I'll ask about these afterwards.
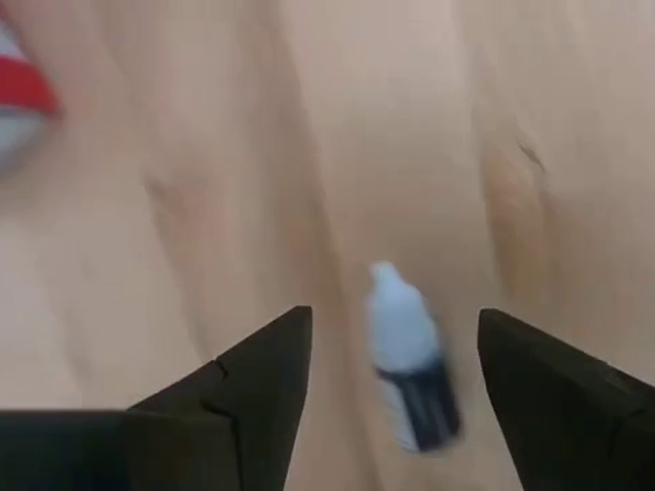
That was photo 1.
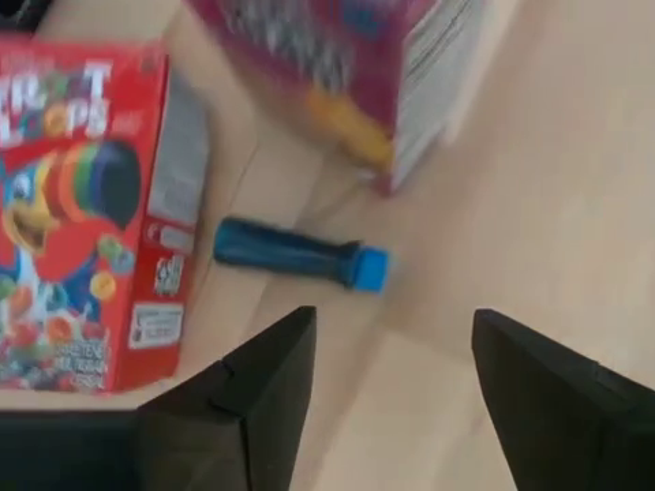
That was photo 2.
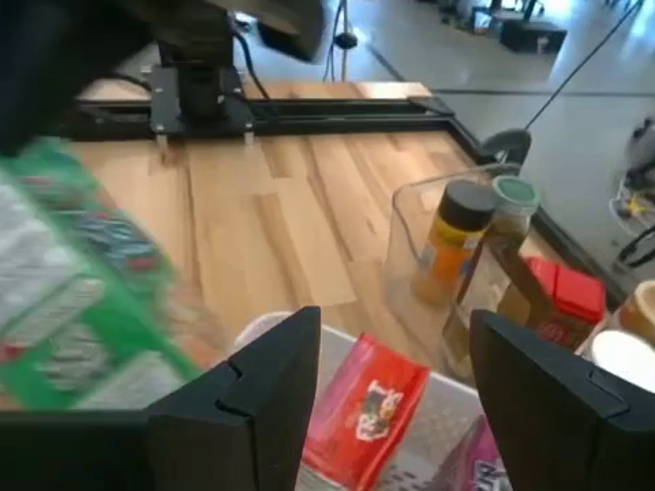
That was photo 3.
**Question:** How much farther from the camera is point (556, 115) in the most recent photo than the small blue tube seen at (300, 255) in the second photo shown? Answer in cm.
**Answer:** 274.3 cm

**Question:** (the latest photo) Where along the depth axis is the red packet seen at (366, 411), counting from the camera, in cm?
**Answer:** ~19.6 cm

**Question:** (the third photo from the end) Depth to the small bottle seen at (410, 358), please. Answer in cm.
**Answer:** ~11.6 cm

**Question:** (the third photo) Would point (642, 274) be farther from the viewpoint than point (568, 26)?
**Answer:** no

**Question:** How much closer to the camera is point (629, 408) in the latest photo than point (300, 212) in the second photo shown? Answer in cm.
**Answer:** 12.9 cm

